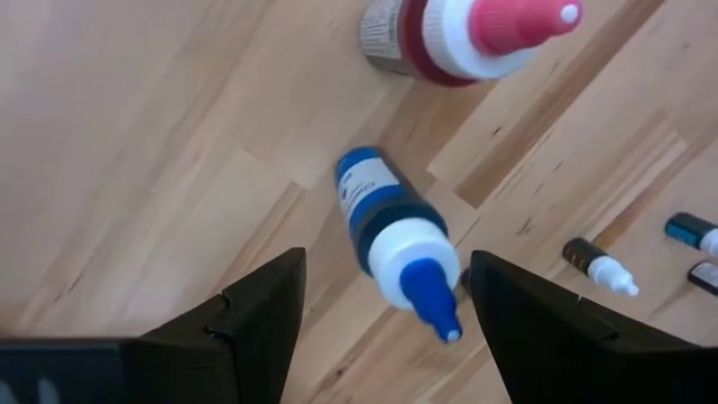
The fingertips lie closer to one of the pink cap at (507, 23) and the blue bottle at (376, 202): the blue bottle.
